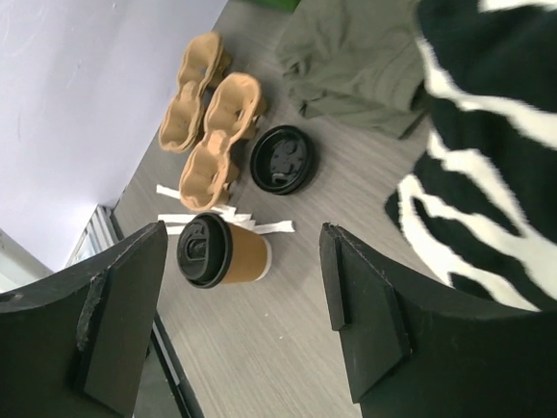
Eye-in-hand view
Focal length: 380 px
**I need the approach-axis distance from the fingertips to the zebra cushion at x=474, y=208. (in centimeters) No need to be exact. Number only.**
7

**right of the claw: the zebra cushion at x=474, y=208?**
Yep.

